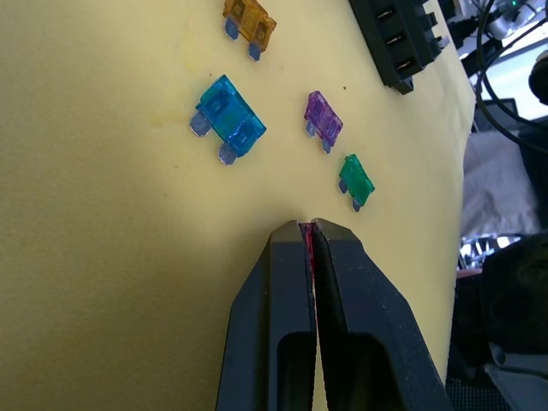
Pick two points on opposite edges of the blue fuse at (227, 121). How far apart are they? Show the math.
Physical size: about 1.9 cm
Edge pixels: (202, 95), (251, 147)
Size in pixels = sqrt((251 - 202)^2 + (147 - 95)^2) = 71 px
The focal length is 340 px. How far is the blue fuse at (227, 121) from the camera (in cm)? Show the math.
Distance = focal length * physical size / size in pixels = 340 * 1.9 / 71 = 9.1 cm
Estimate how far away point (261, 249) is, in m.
0.094
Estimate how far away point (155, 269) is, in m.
0.070
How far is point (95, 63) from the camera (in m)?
0.071
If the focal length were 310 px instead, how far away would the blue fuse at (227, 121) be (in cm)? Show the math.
Distance = focal length * physical size / size in pixels = 310 * 1.9 / 71 = 8.3 cm
